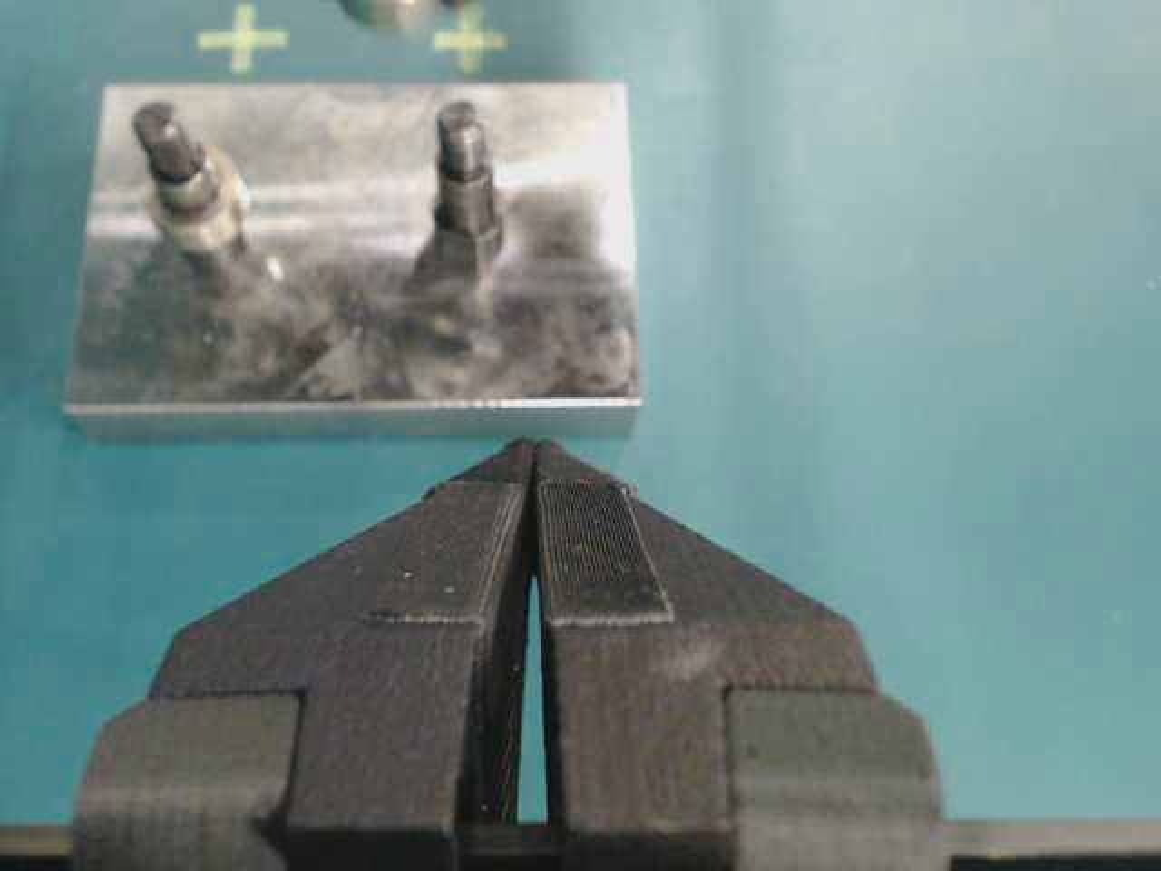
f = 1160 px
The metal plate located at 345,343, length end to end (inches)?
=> 5.7 inches
